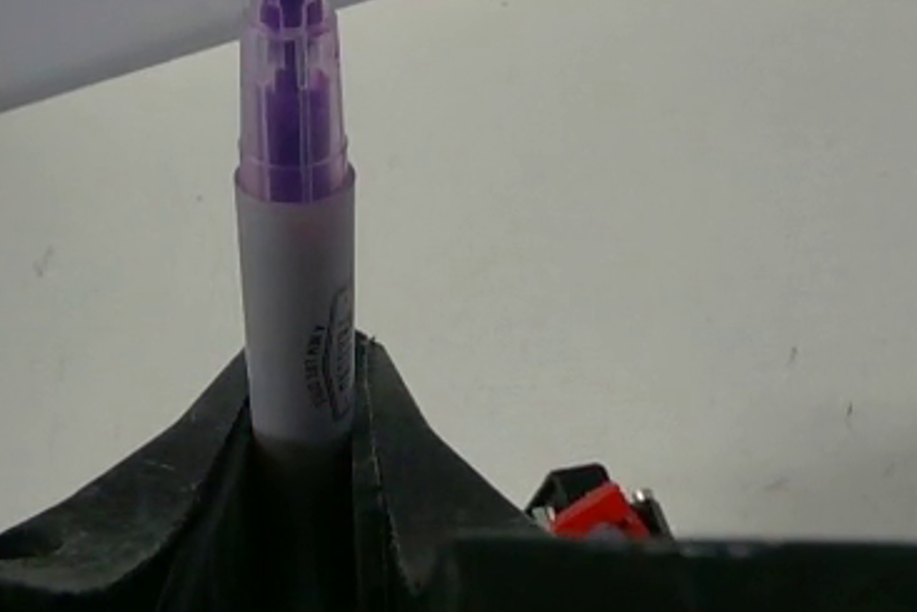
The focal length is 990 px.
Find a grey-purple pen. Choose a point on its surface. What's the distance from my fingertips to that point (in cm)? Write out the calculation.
Where the fingertips would meet: at (315, 364), depth ≈ 14.9 cm
Grey-purple pen: at (293, 178), depth ≈ 9.0 cm
Ahead = object depth - fingertip depth = 9.0 - 14.9 = -5.9 cm
Right of the fingertips ≈ 0.0 cm
Down from the fingertips ≈ -2.4 cm
Straight-line distance = √(ahead² + right² + down²) = √((-5.9)² + 0.0² + (-2.4)²) = 6.4 cm
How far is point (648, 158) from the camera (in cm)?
55.2
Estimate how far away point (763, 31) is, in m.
0.545
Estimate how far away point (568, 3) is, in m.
0.628
